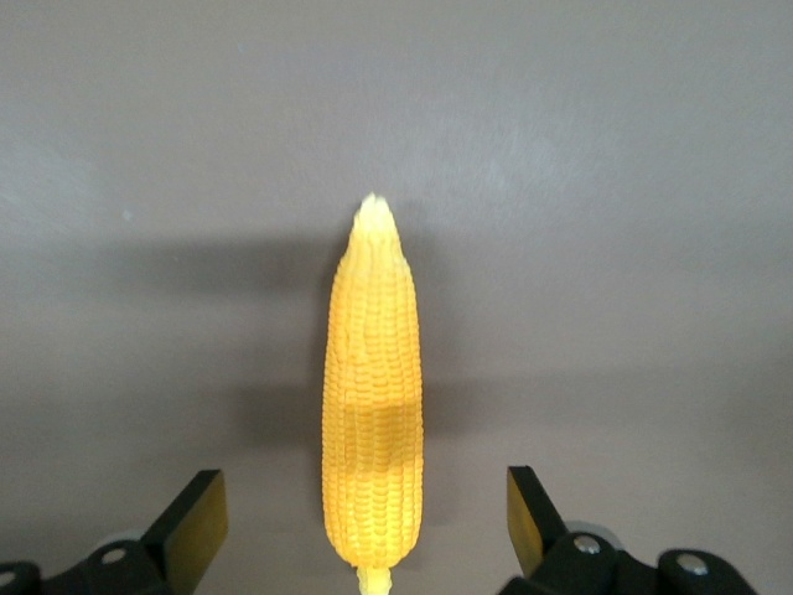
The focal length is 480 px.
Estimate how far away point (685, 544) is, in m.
0.277
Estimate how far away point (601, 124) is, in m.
0.234
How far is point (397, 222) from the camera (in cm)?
24.1
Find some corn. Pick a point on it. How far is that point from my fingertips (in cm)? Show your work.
Where the fingertips would meet: pixel (368, 474), depth ≈ 16.4 cm
Corn: pixel (373, 430), depth ≈ 21.3 cm
Forward = object depth − fingertip depth = 21.3 − 16.4 = 4.9 cm
Right of the fingertips ≈ -0.1 cm
Down from the fingertips ≈ -0.1 cm
Total distance = √(forward² + right² + down²) = √(4.9² + (-0.1)² + (-0.1)²) = 4.9 cm
